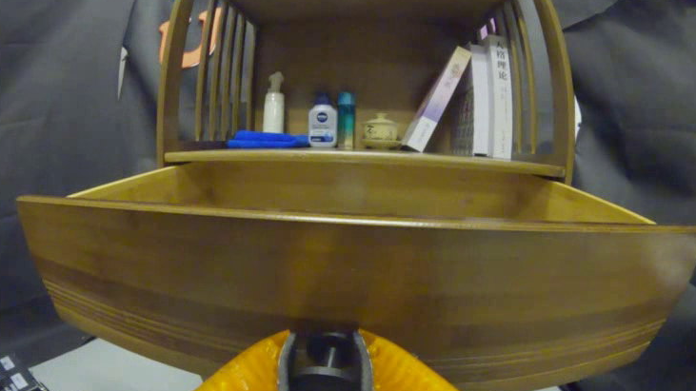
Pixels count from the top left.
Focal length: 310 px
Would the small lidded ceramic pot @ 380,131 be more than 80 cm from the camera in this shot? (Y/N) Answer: N
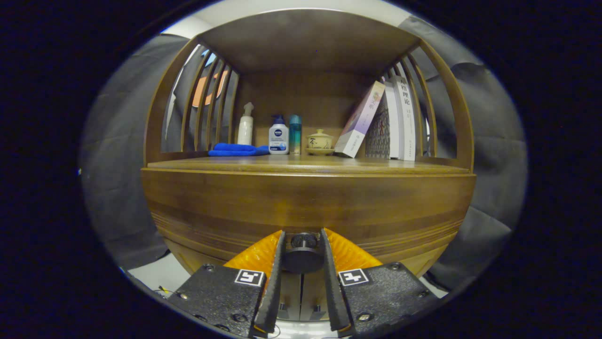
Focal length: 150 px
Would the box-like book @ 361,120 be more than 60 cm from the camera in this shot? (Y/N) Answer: N
